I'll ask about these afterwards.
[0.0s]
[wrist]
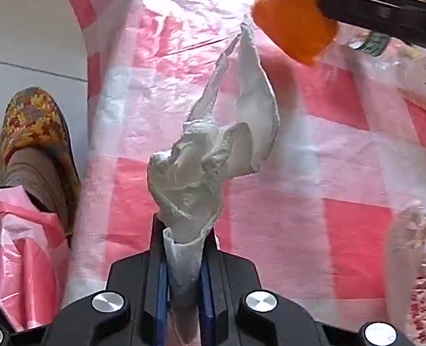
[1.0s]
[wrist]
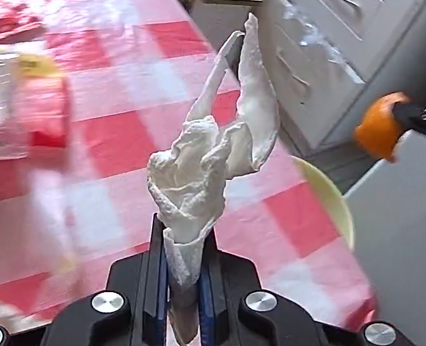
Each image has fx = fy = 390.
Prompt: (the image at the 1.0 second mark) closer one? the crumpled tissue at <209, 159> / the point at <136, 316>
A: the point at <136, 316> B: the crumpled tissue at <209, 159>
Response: A

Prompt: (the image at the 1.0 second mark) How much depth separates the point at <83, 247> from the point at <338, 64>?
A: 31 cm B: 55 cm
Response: B

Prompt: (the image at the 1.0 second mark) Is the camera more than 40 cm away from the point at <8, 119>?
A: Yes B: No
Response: B

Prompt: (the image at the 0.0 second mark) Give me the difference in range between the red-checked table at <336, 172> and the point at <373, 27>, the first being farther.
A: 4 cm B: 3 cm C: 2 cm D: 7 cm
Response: A

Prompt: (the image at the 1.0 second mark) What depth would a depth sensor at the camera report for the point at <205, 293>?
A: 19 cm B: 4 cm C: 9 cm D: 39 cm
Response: C

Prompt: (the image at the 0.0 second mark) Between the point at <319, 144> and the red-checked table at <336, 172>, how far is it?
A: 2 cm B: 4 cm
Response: A

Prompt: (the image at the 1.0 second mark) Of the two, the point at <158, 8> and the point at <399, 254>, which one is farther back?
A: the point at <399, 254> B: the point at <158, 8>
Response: A

